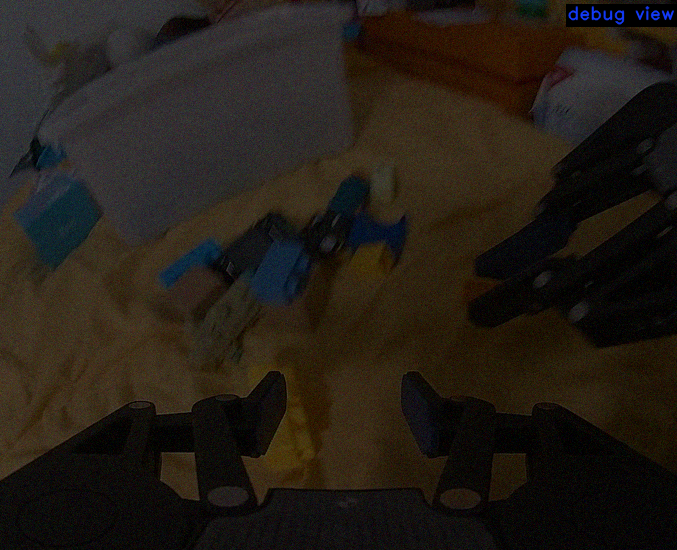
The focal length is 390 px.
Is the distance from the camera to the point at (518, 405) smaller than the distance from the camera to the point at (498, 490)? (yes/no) no
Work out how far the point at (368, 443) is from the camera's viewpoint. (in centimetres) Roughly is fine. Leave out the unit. 17
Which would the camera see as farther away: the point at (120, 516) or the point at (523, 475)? point at (523, 475)
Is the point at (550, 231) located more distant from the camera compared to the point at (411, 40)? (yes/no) no
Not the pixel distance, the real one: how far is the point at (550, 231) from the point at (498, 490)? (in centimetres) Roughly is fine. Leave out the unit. 12
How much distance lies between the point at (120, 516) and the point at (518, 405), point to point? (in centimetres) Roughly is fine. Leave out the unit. 18
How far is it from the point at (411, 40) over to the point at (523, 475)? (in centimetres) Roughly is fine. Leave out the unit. 52
